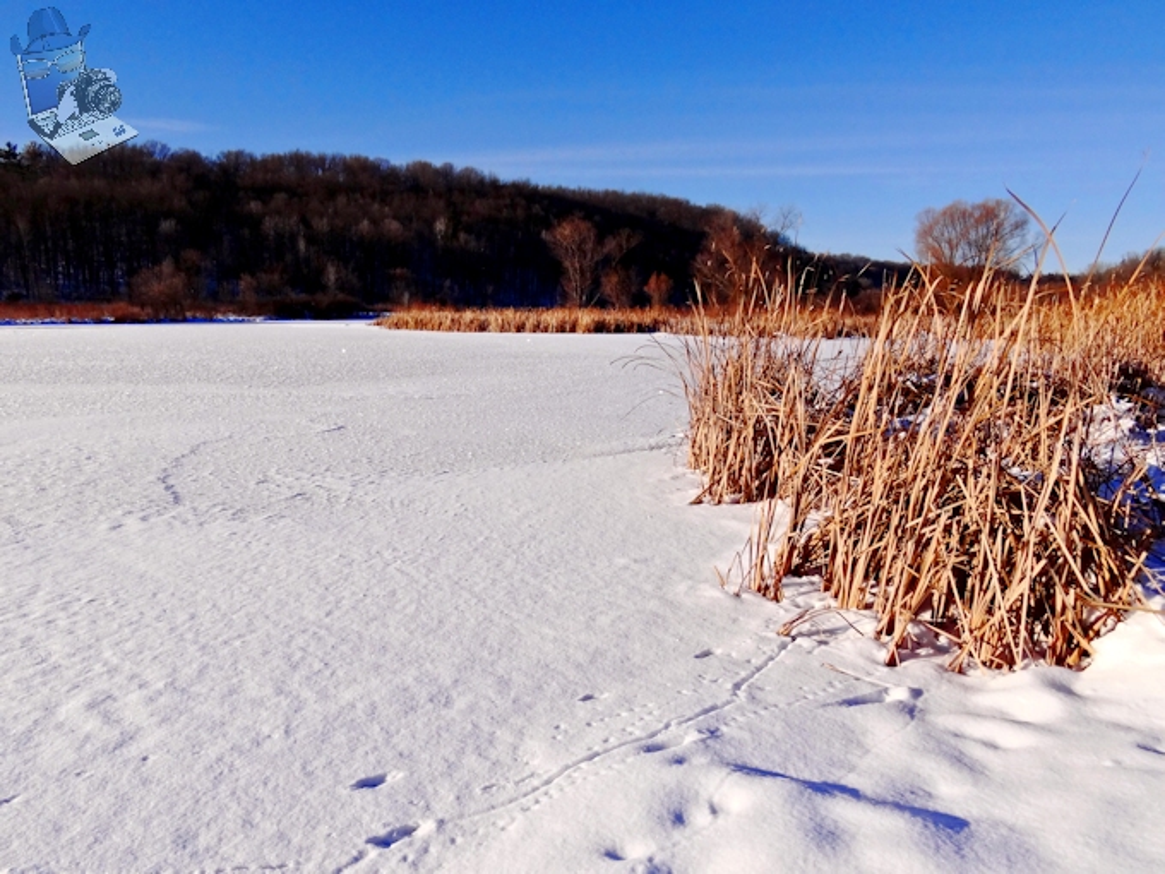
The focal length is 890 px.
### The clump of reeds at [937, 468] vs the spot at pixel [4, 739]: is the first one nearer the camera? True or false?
False.

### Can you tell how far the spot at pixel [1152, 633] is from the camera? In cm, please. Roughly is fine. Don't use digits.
Three hundred seventy-one centimetres.

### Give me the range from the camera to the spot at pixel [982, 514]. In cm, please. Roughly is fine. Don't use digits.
Four hundred thirteen centimetres.

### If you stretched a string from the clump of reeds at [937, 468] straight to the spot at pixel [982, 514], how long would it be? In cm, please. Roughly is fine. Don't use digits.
Thirty-one centimetres.

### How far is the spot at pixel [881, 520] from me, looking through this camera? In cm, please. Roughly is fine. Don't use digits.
Four hundred fifty-eight centimetres.

